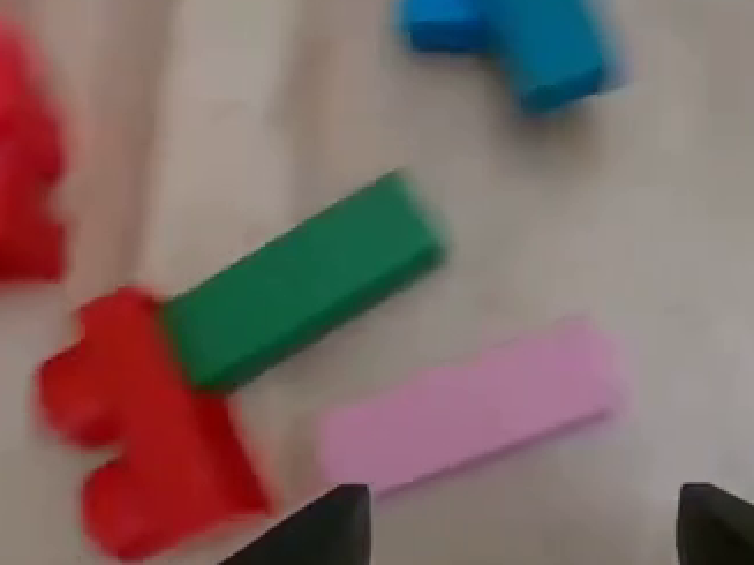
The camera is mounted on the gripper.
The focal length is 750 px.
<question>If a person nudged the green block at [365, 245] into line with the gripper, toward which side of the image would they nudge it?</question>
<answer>Right</answer>
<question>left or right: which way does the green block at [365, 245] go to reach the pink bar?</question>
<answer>Right</answer>
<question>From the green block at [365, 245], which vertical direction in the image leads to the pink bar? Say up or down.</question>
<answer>Down</answer>
